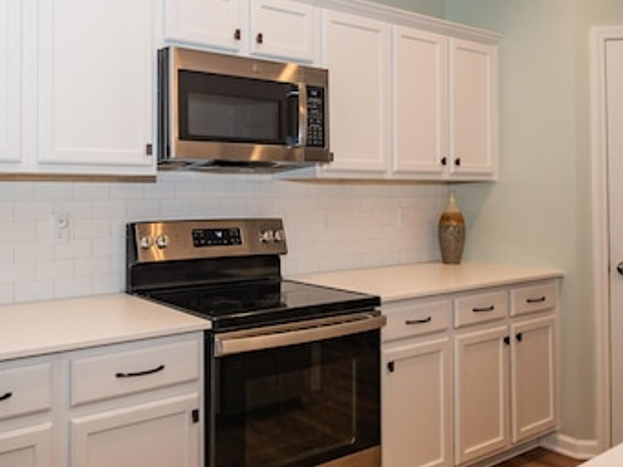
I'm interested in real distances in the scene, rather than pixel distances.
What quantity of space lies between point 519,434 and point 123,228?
2.13m

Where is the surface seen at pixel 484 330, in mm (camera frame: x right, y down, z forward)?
(762, 446, 3001)

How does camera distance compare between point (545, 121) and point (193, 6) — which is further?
point (545, 121)

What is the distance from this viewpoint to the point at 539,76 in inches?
141

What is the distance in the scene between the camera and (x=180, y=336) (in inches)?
74.1

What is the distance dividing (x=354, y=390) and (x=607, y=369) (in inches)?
67.0

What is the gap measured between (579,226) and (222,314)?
2.17 meters

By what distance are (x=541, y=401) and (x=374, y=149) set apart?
1528 mm

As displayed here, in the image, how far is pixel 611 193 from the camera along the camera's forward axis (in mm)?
3459

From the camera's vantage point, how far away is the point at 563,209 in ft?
11.4

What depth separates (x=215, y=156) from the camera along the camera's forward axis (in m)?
2.29

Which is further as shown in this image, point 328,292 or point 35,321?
point 328,292

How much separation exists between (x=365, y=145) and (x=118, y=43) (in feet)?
4.11

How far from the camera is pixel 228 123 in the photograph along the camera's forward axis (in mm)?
2370

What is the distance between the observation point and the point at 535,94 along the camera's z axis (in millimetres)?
3584

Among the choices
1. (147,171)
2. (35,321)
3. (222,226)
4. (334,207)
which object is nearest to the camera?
(35,321)

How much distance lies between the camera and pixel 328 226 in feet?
10.6

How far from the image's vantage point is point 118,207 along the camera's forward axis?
243cm

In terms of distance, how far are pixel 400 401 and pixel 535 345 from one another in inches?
39.9

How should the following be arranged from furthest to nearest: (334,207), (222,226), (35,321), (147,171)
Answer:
(334,207) → (222,226) → (147,171) → (35,321)

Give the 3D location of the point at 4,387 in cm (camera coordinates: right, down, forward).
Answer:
(-79, 40, 151)

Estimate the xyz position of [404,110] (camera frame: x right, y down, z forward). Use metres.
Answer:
(0.42, -0.57, 3.16)

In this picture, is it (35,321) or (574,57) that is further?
(574,57)
